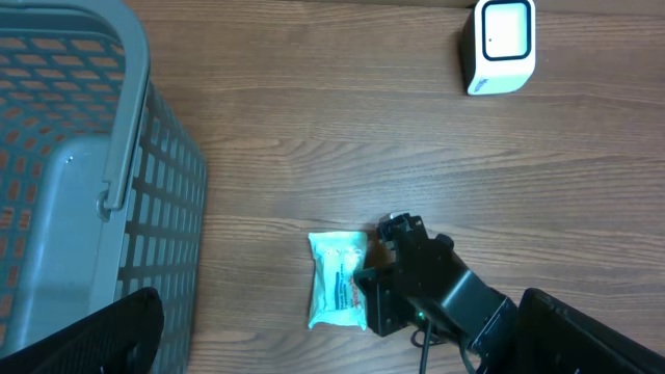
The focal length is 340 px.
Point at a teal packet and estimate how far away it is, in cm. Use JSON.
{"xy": [338, 247], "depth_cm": 48.1}
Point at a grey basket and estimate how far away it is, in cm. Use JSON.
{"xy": [116, 145], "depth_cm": 22.8}
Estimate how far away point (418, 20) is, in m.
0.571
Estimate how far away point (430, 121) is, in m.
0.535
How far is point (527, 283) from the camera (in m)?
0.485
